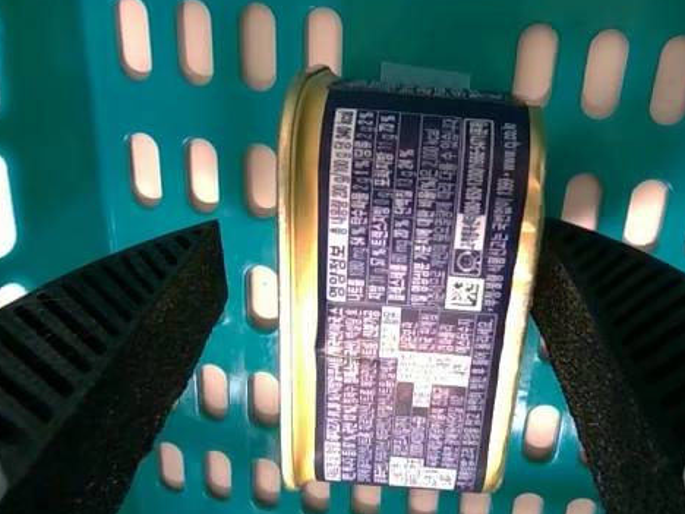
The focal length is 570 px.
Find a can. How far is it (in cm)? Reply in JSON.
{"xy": [419, 300], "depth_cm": 11.8}
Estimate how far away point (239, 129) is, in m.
0.17
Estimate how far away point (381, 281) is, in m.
0.12
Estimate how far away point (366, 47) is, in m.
0.16
